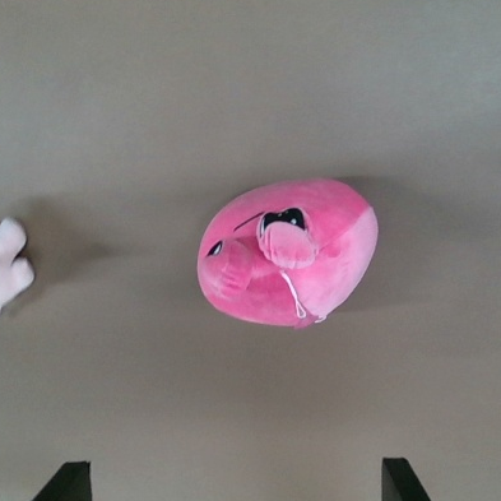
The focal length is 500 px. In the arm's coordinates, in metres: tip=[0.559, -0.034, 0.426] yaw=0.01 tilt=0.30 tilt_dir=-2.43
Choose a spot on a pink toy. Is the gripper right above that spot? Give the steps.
Pink toy: at (287, 249)
Going straight down, the gripper lands at: (330, 259)
Error right in the image ≈ -0.029 m
Error up in the image ≈ 0.018 m
Image right, in the arm's axes = (cos(yaw), sin(yaw)) = (cos(0.01), sin(0.01)) = (1.000, 0.010)
Image up, in the arm's axes = (-sin(yaw), cos(yaw)) = (-0.010, 1.000)
Move = error right × image right + error up × image up = -0.029 × (1.000, 0.010) + 0.018 × (-0.010, 1.000) = (-0.029, 0.018) m
New position = tip + move = (0.559, -0.034) + (-0.029, 0.018) = (0.530, -0.016) m
Distance to move = √((-0.029)² + 0.018²) = 0.034 m
Lined up (within 0.02 m)? 0.034 ≥ 0.02, so no
